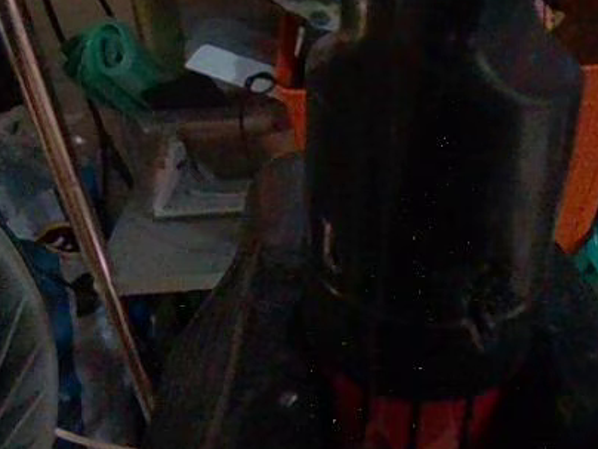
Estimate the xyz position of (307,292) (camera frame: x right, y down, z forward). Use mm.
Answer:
(1, 7, 62)

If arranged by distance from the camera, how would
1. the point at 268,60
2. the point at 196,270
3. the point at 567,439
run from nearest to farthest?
the point at 567,439
the point at 268,60
the point at 196,270

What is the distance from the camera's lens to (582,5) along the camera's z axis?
0.49 metres

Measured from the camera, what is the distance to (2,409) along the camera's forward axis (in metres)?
0.26

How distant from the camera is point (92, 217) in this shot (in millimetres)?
553

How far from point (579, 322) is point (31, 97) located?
0.47m

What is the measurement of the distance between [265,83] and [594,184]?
29.2 cm

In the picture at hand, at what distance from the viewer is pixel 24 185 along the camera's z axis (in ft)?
1.97

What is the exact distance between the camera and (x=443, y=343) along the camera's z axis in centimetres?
5.5

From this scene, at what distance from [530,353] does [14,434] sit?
0.847ft

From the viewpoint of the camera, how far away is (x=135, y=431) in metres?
0.82

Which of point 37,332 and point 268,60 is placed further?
point 268,60

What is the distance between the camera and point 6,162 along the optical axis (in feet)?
1.94

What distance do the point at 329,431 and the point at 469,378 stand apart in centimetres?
1.8

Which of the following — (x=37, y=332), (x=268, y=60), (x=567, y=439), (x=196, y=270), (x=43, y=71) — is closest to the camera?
(x=567, y=439)

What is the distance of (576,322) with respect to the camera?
0.202 ft

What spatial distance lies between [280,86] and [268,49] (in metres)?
0.10

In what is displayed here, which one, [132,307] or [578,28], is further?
[132,307]

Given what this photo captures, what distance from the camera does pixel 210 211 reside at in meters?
0.65

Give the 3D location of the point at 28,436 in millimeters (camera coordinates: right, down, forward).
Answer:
(-112, 88, 266)

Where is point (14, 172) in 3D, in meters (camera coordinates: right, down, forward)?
(-0.272, -0.051, 0.594)

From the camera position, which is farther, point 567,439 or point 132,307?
point 132,307
